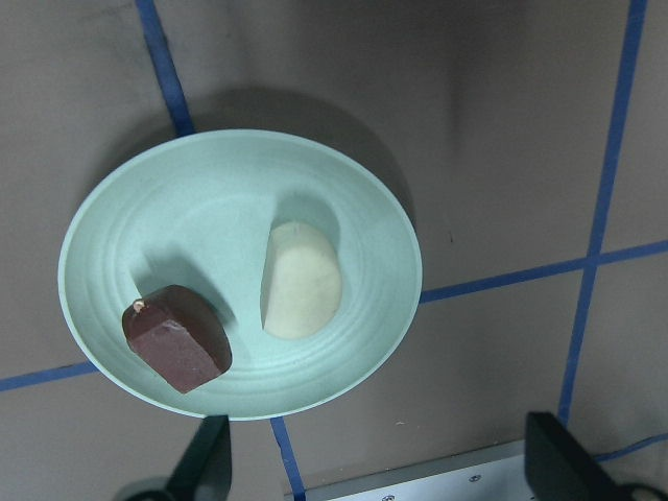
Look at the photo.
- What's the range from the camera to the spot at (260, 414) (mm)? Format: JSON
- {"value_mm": 319}
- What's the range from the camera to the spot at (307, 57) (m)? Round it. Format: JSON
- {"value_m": 0.23}
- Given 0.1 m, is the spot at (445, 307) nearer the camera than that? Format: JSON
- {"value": false}
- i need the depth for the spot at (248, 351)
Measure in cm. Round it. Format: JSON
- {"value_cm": 32}
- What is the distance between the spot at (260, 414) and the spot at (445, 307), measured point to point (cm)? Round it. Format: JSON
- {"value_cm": 14}
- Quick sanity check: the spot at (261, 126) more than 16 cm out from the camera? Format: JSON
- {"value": true}
